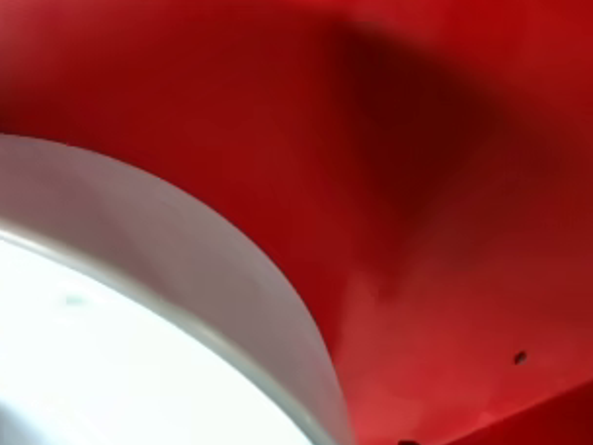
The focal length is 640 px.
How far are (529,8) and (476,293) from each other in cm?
4.9

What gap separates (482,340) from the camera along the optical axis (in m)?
0.116

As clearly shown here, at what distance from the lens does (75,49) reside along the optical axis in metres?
0.093

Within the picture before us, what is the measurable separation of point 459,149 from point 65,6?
6.0cm

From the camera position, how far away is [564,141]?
0.323 ft

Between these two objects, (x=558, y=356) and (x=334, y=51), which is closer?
(x=334, y=51)

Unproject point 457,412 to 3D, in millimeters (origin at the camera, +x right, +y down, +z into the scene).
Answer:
(33, 39, 124)

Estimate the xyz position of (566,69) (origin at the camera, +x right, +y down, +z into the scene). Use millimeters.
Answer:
(41, -24, 93)

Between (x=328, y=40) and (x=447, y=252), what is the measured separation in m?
0.041

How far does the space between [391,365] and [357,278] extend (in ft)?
0.069

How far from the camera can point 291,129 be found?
98 mm

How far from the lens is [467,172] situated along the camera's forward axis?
0.331 feet

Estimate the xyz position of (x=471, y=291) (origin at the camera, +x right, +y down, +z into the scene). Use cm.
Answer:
(3.2, 1.3, 11.1)

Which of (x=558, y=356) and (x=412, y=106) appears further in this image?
(x=558, y=356)

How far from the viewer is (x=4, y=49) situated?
3.67 inches

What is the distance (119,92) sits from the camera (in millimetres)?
96

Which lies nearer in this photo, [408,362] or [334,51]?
[334,51]

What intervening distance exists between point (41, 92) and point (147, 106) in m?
0.014

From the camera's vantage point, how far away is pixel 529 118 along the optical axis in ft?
0.318

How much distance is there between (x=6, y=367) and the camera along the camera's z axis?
0.111 metres

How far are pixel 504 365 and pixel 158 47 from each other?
8.4cm
